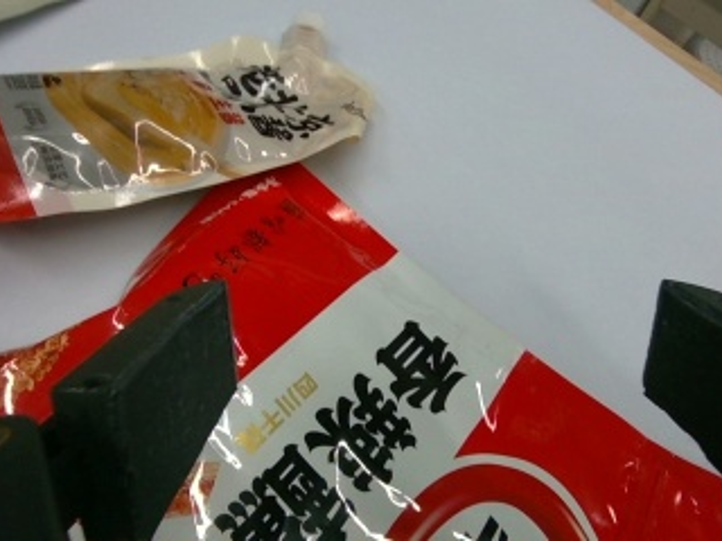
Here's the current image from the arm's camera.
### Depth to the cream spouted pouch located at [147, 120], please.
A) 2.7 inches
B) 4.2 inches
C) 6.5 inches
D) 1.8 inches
C)

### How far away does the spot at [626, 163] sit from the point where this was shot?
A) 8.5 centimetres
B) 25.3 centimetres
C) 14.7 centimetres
B)

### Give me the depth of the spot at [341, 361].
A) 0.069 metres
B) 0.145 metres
B)

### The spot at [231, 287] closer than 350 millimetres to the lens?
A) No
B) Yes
B)

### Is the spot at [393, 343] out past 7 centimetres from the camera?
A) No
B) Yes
B)

